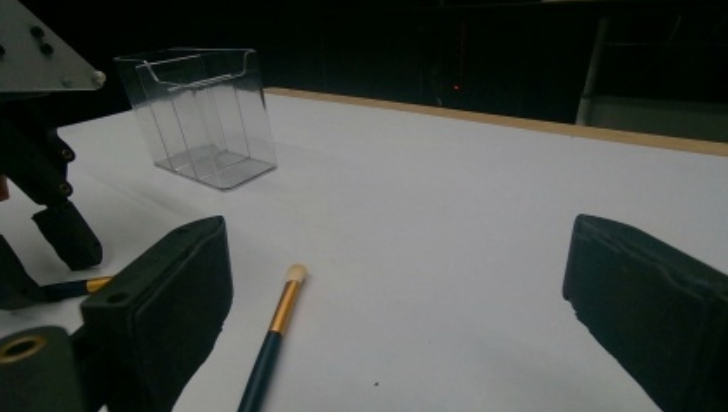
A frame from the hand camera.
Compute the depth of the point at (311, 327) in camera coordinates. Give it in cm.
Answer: approx. 17.7 cm
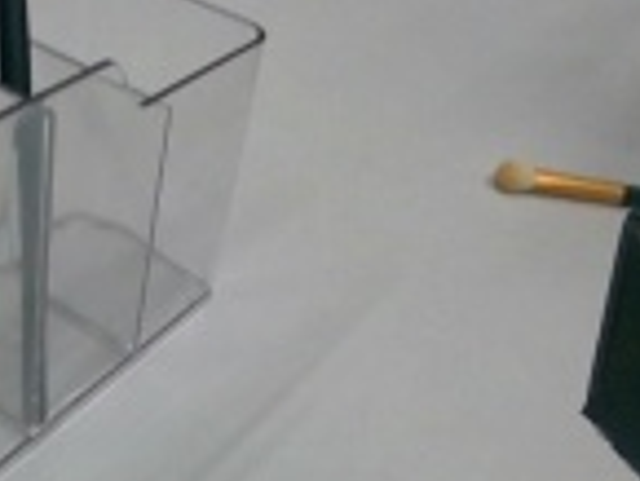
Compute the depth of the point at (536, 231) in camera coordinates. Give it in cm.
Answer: approx. 36.6 cm
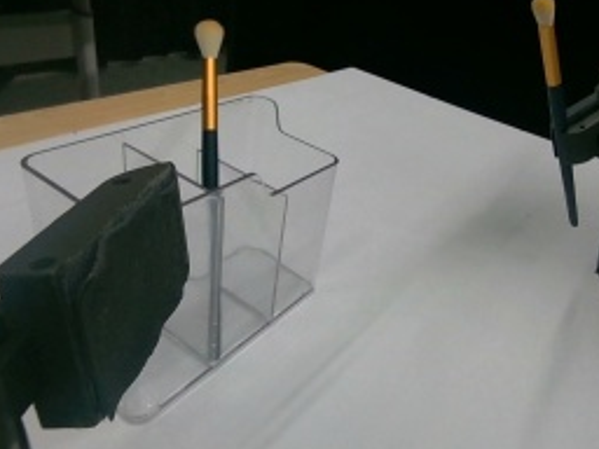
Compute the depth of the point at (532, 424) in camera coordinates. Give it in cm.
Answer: approx. 23.9 cm
